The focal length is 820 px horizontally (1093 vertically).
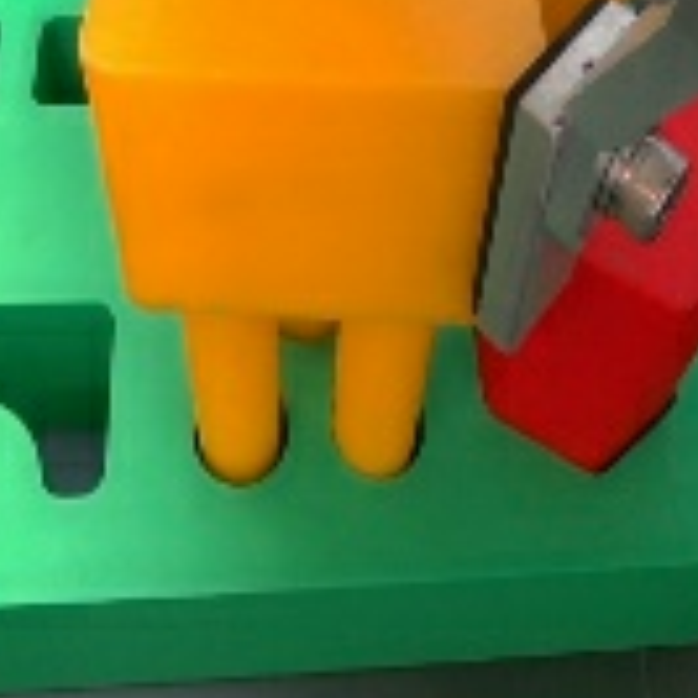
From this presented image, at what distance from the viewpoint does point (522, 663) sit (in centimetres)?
22.4

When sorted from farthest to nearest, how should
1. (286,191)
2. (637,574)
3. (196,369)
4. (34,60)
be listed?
(34,60), (637,574), (196,369), (286,191)

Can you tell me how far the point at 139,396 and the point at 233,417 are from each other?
0.117ft

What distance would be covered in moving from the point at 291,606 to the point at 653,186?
4.41 inches

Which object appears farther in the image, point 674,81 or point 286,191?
point 286,191

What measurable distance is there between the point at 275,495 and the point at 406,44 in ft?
0.320

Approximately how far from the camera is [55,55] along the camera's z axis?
244mm

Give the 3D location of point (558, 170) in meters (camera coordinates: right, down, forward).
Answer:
(0.025, -0.016, 0.099)

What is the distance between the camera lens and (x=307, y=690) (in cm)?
21.7

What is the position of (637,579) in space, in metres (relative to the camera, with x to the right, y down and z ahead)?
(0.065, 0.039, 0.189)

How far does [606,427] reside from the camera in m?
0.177

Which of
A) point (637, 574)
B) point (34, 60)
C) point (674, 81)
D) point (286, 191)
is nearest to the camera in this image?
point (674, 81)

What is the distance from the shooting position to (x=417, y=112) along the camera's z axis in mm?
105

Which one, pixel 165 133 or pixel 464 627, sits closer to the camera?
pixel 165 133

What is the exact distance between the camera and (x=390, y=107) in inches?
4.12

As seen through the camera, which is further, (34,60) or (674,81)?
(34,60)

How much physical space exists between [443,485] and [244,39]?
4.12 inches

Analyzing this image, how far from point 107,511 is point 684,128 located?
0.136m

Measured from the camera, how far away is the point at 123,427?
186mm

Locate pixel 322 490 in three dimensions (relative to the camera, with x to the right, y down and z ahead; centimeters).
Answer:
(-0.6, 2.4, 18.5)

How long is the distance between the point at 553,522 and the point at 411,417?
39 mm

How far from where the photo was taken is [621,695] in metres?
0.224

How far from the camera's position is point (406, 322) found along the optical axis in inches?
5.28
